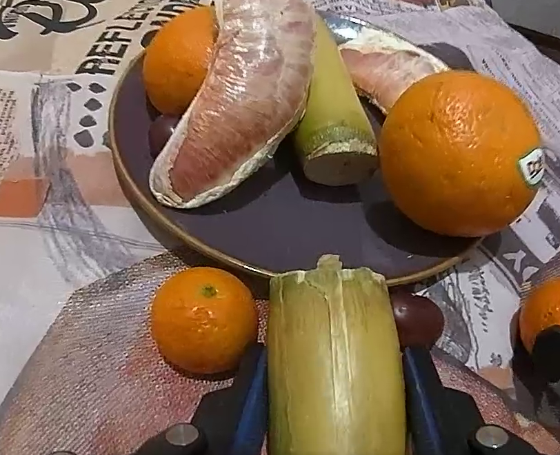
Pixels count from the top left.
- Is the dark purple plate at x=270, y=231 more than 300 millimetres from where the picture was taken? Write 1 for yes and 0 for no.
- 0
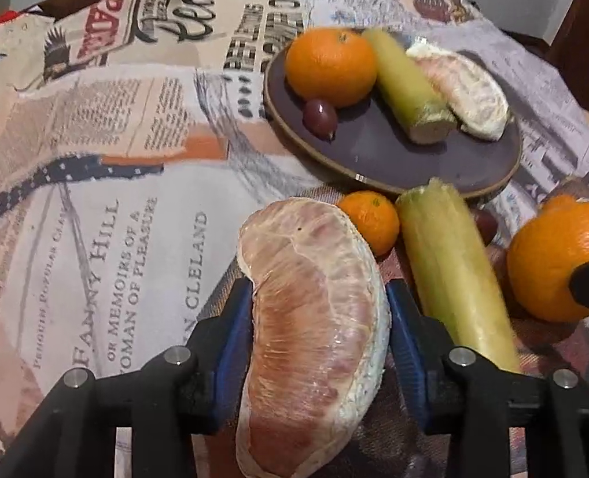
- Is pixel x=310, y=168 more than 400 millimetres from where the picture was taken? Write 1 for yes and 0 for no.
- 0
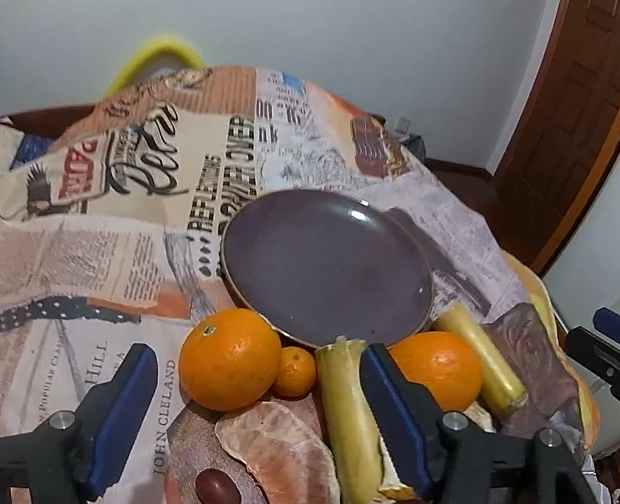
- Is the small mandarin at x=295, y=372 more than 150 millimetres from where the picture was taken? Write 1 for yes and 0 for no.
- 1
